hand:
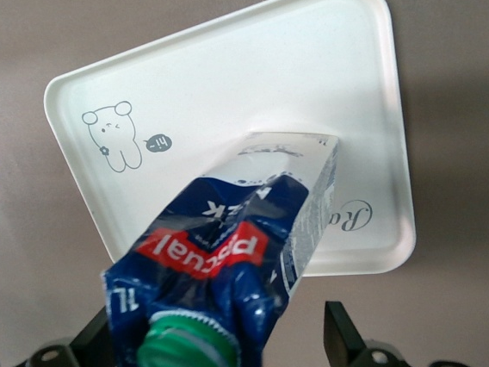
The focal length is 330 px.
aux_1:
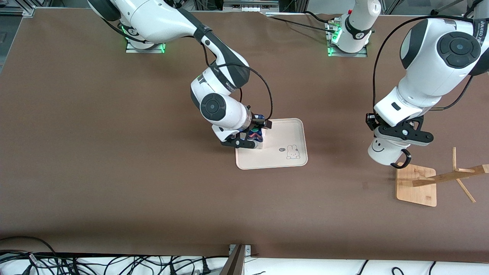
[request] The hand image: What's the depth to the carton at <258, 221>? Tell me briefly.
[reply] Approximately 12.3 cm.
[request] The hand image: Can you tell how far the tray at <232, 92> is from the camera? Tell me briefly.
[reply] That's 26.6 cm.
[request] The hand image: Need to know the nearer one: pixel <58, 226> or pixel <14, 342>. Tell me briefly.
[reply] Pixel <58, 226> is the nearer one.
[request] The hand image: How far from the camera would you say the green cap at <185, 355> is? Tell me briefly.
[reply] It's 9.5 cm away.
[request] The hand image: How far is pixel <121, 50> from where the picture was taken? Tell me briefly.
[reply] 28.7 cm from the camera.
